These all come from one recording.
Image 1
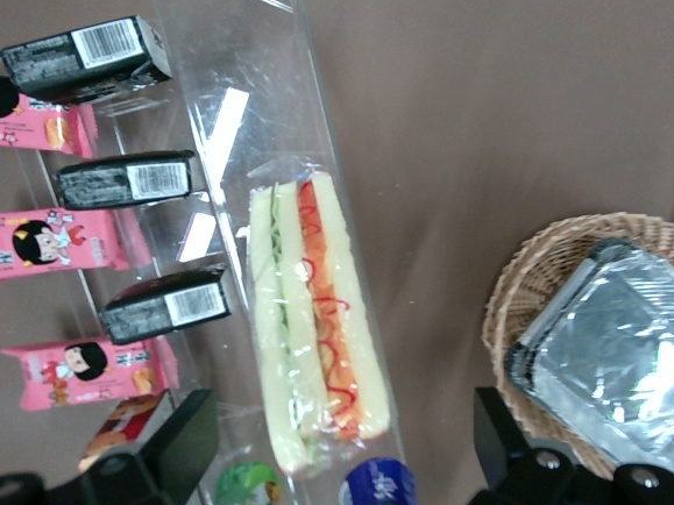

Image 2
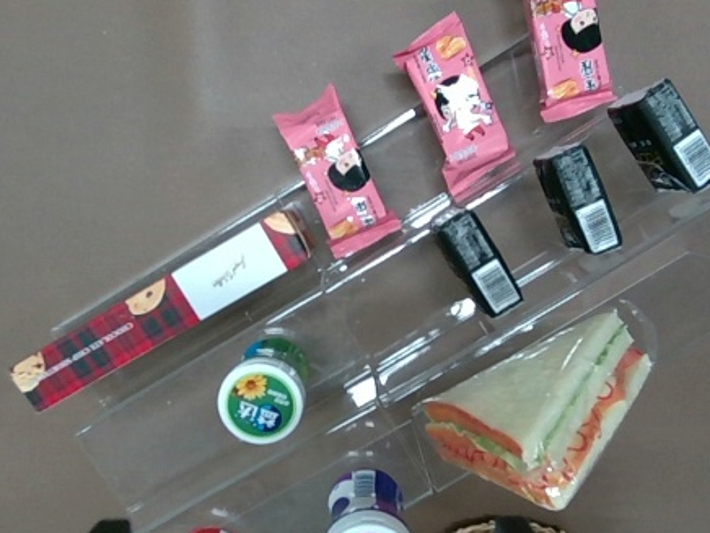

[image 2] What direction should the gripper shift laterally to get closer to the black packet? right
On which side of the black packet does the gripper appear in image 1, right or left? right
